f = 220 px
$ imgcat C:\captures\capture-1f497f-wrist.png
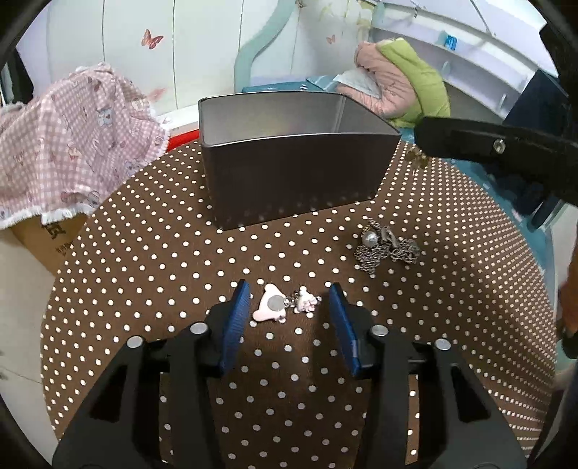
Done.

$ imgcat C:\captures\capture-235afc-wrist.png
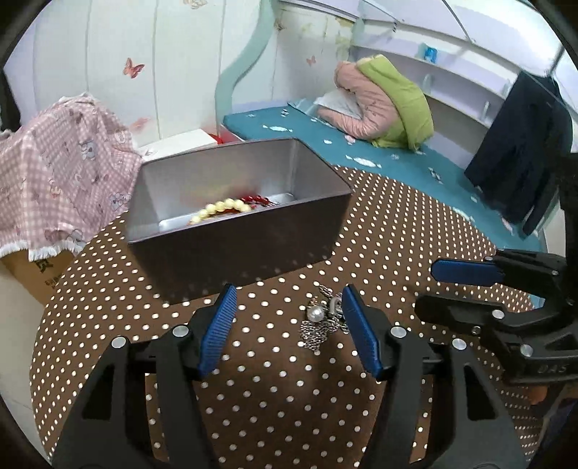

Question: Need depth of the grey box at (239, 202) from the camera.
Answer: 20.0 cm

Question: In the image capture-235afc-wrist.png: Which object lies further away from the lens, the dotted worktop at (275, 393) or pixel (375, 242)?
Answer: pixel (375, 242)

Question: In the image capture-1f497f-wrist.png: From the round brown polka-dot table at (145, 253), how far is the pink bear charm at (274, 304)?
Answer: 10.0 cm

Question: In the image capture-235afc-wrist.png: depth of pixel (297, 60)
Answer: 124.1 cm

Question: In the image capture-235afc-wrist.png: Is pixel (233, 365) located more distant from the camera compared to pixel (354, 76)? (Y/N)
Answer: N

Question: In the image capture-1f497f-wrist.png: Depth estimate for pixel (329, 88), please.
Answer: 127.4 cm

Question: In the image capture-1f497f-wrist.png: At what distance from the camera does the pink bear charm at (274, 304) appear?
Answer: 12.1 cm

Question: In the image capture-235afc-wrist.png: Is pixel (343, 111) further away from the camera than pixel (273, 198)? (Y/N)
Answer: Y

